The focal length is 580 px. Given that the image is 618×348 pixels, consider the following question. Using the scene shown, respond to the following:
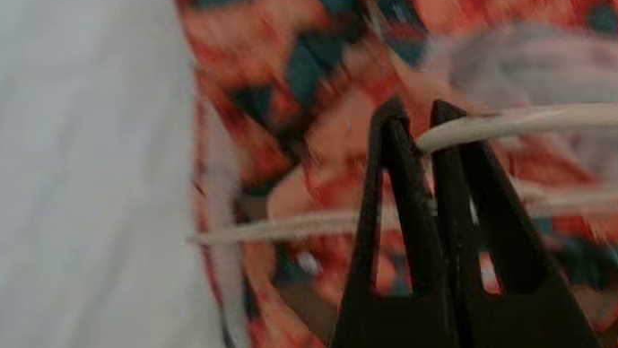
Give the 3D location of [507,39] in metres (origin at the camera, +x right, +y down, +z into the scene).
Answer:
(0.112, -0.076, 0.312)

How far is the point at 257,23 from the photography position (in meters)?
0.350

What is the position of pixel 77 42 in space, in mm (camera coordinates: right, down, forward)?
(-167, -96, 437)

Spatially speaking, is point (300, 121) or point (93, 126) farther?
point (93, 126)

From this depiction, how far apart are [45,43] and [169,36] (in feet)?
0.322

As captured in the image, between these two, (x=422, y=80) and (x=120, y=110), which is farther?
(x=120, y=110)

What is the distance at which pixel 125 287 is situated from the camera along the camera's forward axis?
0.400 meters

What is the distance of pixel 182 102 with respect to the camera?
1.334ft

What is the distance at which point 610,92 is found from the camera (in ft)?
0.950

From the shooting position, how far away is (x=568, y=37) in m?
0.304

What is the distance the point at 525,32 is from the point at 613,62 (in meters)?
0.051

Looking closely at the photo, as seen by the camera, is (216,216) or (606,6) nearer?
(606,6)

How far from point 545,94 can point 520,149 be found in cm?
3.3

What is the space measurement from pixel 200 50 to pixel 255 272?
0.452 feet

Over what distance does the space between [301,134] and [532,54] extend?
0.139m

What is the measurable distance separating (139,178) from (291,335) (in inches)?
5.94

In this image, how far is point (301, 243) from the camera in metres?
0.342

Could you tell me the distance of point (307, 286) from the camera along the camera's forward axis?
33.6 centimetres

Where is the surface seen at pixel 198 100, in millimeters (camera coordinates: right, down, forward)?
(-73, -49, 398)

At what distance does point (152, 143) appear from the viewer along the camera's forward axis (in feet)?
1.342

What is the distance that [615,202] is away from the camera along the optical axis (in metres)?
0.284
